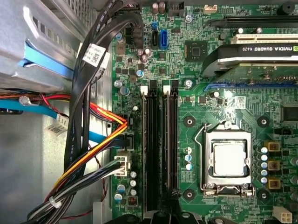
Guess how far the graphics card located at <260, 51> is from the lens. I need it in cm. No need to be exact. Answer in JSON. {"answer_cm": 12}
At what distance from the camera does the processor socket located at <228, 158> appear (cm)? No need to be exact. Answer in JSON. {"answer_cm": 18}
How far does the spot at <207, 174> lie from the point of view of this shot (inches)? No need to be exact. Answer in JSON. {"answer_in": 7}
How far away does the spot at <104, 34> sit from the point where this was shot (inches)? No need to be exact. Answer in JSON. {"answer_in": 5}
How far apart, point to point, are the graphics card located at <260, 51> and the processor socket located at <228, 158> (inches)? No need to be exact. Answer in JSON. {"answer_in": 4}
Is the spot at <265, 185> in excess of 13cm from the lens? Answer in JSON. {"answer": true}
